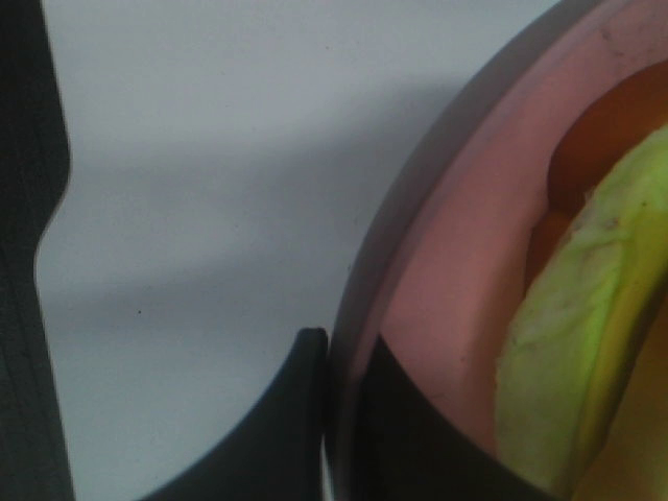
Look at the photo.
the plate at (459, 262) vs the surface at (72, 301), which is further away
The surface at (72, 301)
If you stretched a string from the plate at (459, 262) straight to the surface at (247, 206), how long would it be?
About 17.9 centimetres
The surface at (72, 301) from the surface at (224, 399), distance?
About 10.6 centimetres
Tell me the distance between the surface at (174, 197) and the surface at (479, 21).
About 19.2 centimetres
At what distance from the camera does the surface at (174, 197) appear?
About 26.4 centimetres
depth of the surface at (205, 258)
About 28.0 centimetres
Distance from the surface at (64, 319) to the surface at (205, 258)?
About 7.5 centimetres
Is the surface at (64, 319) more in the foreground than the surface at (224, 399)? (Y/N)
Y
